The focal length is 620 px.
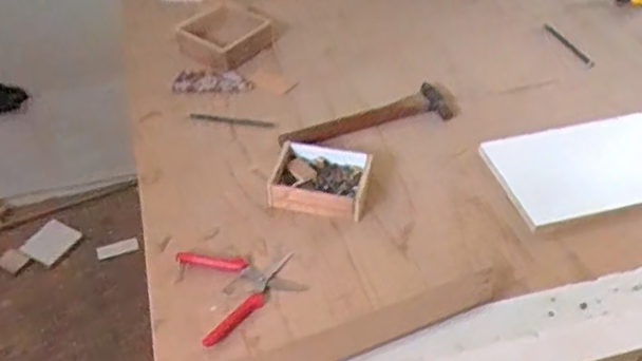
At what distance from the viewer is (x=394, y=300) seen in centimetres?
79.5

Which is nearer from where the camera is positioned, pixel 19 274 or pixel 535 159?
pixel 535 159

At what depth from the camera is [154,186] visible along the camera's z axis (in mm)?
1017

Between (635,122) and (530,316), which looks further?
(635,122)

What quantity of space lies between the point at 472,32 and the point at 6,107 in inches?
49.50

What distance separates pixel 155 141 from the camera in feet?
3.57

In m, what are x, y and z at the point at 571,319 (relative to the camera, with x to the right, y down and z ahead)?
(0.311, 0.172, 0.773)

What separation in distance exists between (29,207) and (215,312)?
53.45 inches

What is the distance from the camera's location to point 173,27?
1.19m

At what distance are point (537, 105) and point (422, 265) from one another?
1.504 feet

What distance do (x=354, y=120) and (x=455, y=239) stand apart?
30.2 cm

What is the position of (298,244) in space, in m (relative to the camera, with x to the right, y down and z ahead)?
(-0.032, 0.090, 0.880)

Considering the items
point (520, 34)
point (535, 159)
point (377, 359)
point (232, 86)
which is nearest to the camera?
point (377, 359)

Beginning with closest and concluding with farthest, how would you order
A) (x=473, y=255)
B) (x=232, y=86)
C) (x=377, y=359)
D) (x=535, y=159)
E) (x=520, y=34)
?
(x=377, y=359), (x=473, y=255), (x=535, y=159), (x=232, y=86), (x=520, y=34)

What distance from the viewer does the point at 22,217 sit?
1.94m

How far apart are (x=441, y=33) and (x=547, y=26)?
21.8cm

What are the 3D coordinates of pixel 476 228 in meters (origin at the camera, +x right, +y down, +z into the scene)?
(0.219, 0.068, 0.878)

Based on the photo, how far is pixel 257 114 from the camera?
1105mm

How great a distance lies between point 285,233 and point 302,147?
14.3 cm

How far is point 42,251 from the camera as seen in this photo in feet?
5.94

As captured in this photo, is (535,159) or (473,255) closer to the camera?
(473,255)

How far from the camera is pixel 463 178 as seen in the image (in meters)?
0.96

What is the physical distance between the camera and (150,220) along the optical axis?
0.94m
